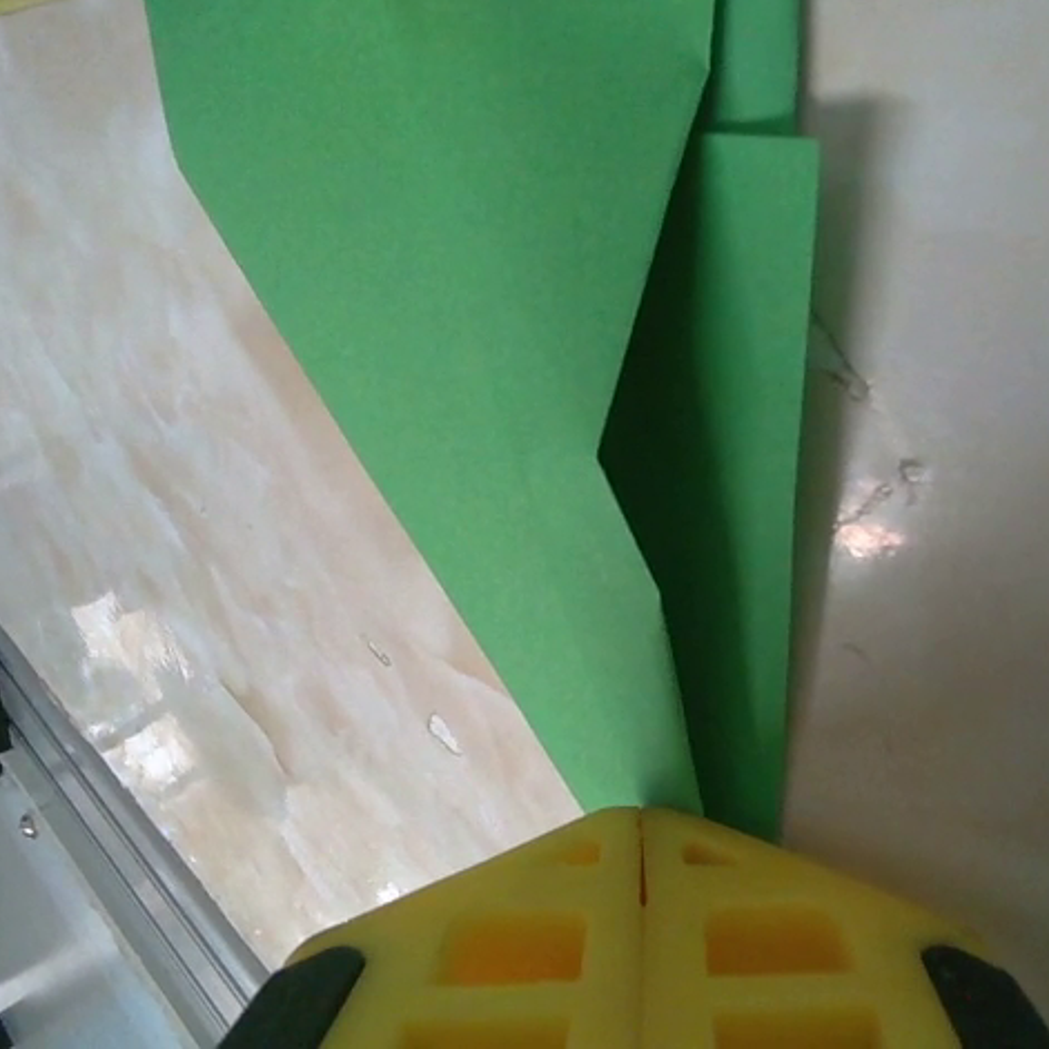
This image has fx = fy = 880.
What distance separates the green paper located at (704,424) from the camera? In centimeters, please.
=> approx. 7.3 cm
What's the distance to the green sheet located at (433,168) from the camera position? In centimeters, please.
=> approx. 8.3 cm
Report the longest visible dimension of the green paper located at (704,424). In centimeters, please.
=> approx. 5.1 cm
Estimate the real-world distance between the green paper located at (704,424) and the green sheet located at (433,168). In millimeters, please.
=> approx. 37 mm
